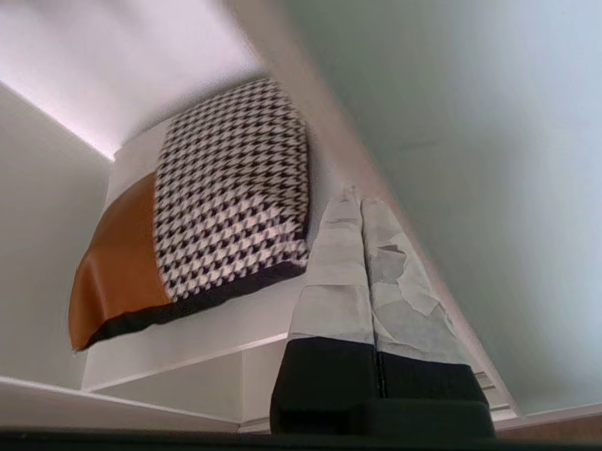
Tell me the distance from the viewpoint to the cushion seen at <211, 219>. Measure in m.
0.52m

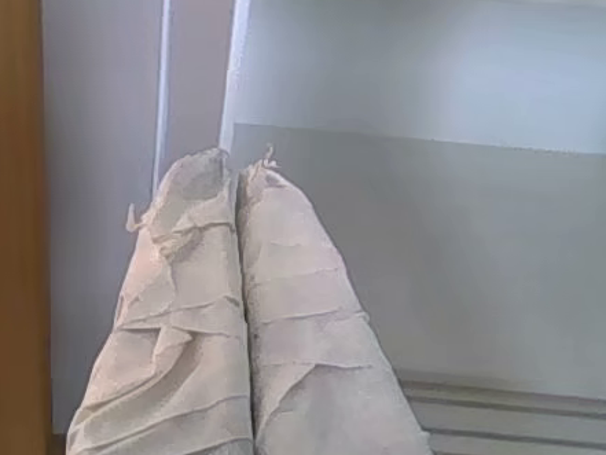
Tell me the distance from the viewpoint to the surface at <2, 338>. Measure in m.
0.65m

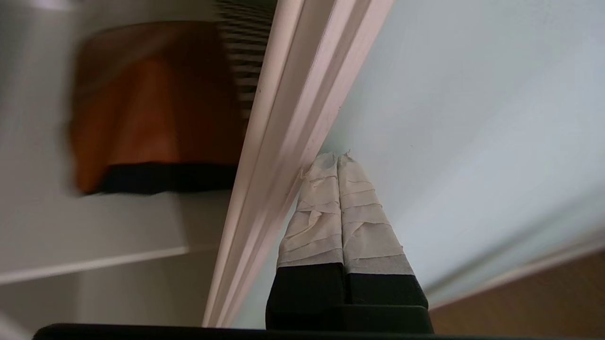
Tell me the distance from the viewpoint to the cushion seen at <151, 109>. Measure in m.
0.35m

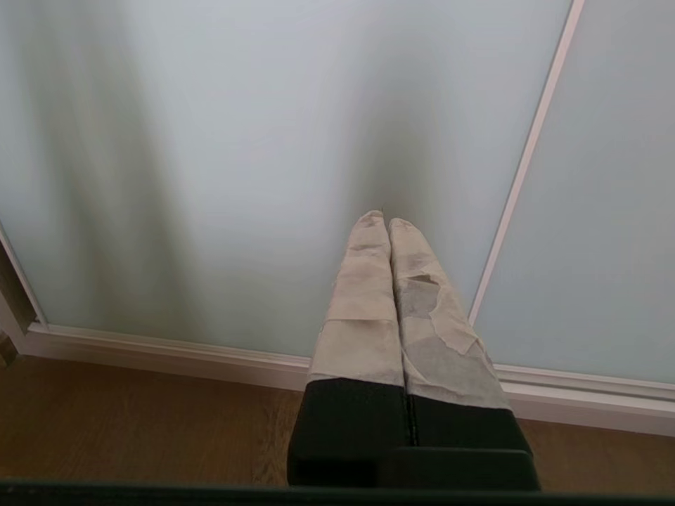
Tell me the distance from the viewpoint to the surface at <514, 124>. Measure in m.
0.57m

